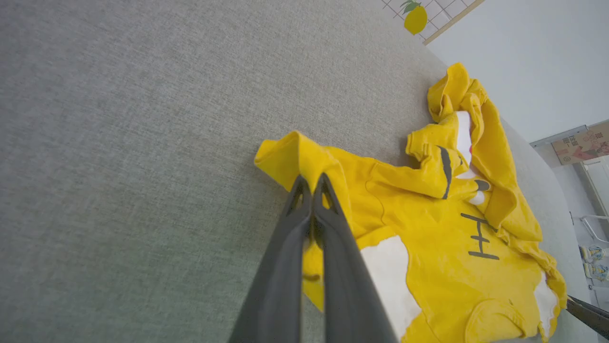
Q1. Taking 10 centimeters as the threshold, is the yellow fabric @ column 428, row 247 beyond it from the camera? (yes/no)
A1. Yes

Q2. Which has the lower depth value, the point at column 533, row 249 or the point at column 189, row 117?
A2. The point at column 189, row 117

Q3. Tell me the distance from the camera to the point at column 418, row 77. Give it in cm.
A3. 27 centimeters

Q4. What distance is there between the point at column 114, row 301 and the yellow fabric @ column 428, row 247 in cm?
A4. 20 centimeters

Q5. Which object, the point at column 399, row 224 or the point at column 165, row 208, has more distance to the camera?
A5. The point at column 399, row 224

